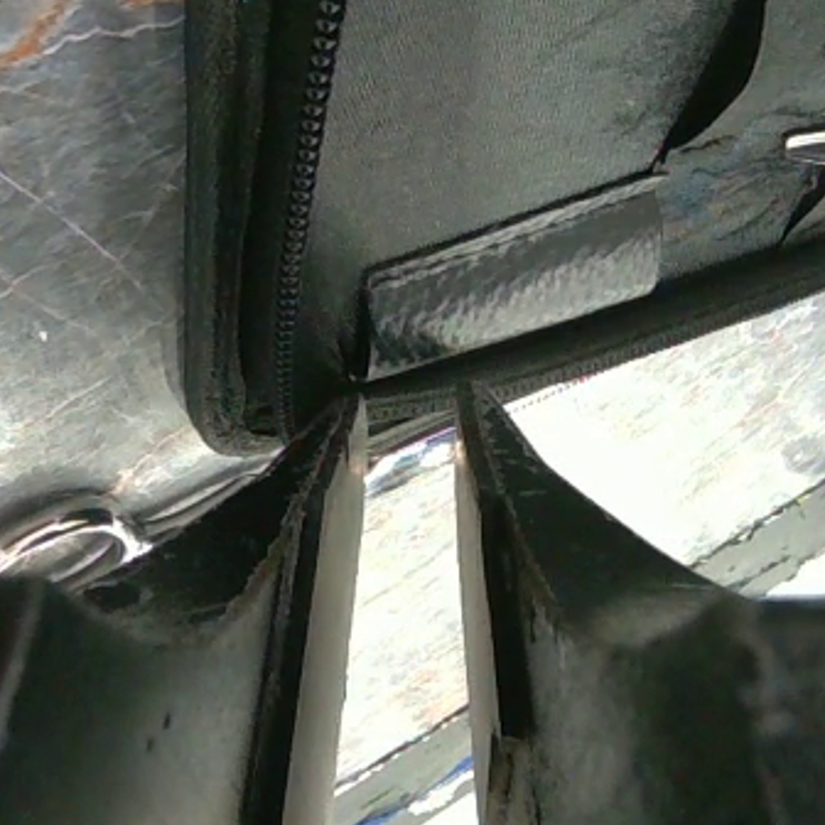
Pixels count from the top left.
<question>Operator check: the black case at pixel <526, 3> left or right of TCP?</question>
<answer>right</answer>
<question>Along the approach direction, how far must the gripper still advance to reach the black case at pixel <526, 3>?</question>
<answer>about 1.4 cm</answer>
